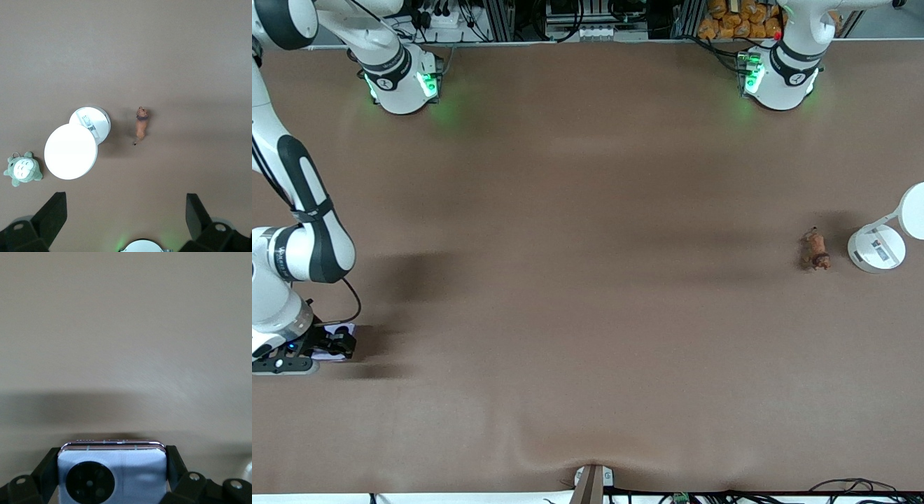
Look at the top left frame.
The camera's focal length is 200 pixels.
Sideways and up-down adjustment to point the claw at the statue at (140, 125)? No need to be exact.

Right: 13 millimeters and up: 34 millimeters

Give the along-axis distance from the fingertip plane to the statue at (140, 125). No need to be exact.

403 millimeters

